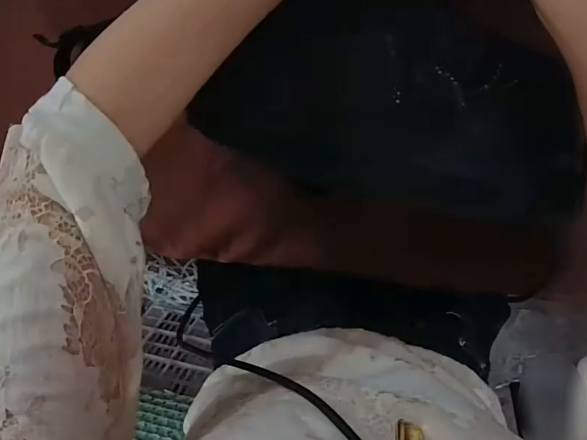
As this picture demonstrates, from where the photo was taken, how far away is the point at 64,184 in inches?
6.88

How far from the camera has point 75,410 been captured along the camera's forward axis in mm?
157

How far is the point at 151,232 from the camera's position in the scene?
38.8 cm

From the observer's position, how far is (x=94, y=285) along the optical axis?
0.606 feet

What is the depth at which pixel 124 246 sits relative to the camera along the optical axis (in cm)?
19.9

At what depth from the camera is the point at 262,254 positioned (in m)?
0.37

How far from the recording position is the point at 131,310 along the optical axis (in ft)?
0.68

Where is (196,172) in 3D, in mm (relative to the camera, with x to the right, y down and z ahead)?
(-76, -38, 348)

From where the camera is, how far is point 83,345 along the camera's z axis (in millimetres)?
171

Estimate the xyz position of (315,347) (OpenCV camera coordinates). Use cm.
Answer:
(1.7, 10.0, 34.7)

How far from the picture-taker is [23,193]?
18.1 centimetres
